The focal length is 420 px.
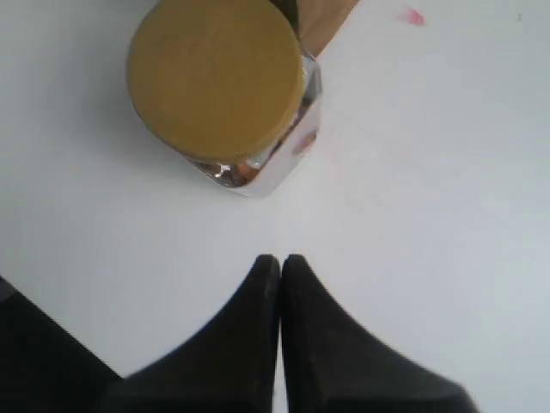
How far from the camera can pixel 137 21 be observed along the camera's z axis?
15.85 inches

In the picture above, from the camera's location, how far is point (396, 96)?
37.8cm

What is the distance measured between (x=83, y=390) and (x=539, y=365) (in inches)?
15.20

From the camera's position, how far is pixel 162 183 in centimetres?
38.6

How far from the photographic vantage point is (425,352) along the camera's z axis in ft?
1.173

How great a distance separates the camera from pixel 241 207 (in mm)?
379

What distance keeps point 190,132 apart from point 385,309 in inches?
9.35

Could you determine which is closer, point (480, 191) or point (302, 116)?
point (302, 116)

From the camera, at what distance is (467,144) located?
0.369 metres

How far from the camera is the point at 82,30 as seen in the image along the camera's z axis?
40.5 cm

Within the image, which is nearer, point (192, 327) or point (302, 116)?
point (302, 116)

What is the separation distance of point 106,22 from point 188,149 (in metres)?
0.254

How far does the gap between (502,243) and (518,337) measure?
0.257ft

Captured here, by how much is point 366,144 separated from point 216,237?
157mm

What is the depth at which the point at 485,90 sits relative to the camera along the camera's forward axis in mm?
372

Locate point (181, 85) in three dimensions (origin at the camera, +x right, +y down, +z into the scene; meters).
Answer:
(-0.048, -0.055, 0.223)

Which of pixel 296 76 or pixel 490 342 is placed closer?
pixel 296 76

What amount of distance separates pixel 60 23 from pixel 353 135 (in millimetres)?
297

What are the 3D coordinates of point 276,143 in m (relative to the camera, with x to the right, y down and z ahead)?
(0.001, -0.028, 0.252)

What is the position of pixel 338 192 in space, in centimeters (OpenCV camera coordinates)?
(5.7, 0.2, 37.4)

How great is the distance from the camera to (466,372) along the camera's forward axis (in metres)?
0.354
